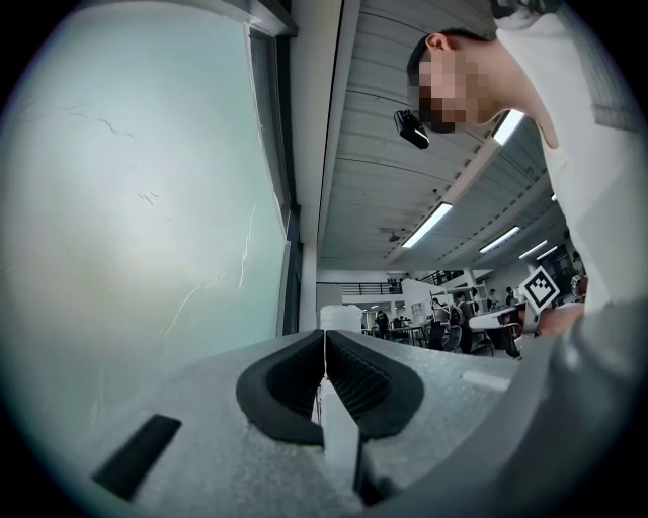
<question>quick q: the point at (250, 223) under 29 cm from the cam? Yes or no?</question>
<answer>no</answer>
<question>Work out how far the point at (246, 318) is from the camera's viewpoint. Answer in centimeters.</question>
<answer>About 64.3 cm from the camera.</answer>
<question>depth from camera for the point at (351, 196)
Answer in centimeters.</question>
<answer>It's 215.1 cm away.</answer>
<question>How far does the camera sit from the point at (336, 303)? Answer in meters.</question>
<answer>2.366 m.</answer>
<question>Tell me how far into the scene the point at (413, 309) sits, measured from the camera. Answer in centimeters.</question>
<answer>The camera is 404.1 cm from the point at (413, 309).</answer>
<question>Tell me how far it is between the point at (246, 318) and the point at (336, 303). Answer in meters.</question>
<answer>Straight line: 1.870 m.</answer>
